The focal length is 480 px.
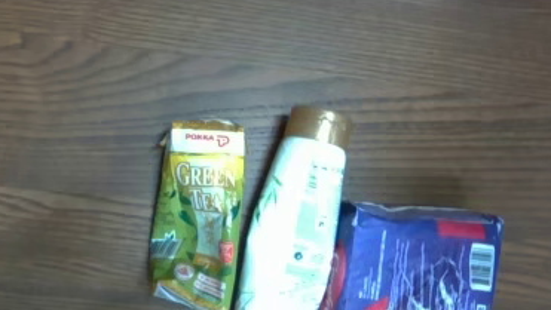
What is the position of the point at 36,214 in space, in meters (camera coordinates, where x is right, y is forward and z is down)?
(-0.183, 0.345, 0.045)

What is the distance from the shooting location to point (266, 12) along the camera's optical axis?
412 millimetres

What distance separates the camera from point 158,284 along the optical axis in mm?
332

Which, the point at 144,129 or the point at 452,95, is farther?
the point at 452,95

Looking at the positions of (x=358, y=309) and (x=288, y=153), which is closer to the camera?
(x=358, y=309)

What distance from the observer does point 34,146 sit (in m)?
0.35

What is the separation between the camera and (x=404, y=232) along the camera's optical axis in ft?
1.16

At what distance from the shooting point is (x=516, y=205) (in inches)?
17.58

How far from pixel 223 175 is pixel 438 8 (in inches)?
10.06

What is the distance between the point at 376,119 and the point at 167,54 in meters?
0.18

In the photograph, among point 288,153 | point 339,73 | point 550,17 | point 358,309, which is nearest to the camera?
point 358,309

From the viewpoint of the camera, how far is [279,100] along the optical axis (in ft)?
1.33

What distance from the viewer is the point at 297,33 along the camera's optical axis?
1.367 ft

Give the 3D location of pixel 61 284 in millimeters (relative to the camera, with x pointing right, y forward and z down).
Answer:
(-162, 343, 98)

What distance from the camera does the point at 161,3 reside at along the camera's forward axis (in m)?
0.39

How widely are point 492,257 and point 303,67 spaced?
0.661ft

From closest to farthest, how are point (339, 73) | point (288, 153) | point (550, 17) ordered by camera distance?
point (288, 153), point (339, 73), point (550, 17)

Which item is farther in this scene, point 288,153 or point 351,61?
point 351,61

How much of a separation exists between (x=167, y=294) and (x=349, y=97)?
220 millimetres

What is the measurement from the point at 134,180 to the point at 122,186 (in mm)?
10

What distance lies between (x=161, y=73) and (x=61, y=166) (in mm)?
109

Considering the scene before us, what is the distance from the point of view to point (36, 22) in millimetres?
363

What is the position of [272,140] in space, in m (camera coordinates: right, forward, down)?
(-0.004, 0.399, -0.012)
